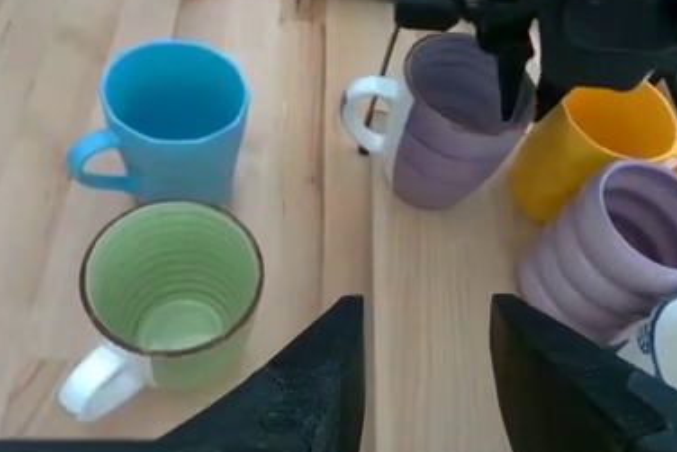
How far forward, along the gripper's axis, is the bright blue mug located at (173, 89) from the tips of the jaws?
31.2 centimetres
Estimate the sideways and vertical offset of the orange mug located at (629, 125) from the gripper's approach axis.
16.5 centimetres to the right, 2.9 centimetres down
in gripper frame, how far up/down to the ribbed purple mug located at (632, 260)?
7.7 centimetres down
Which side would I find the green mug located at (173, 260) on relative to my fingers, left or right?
left
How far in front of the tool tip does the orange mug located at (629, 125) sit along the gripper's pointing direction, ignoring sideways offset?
31.0 centimetres
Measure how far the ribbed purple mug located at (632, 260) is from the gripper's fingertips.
24.1 centimetres
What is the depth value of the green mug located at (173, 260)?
34.5 centimetres
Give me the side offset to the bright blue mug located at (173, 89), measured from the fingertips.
15.3 centimetres to the left
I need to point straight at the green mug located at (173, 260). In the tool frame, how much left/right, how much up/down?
13.2 centimetres to the left, 9.0 centimetres down
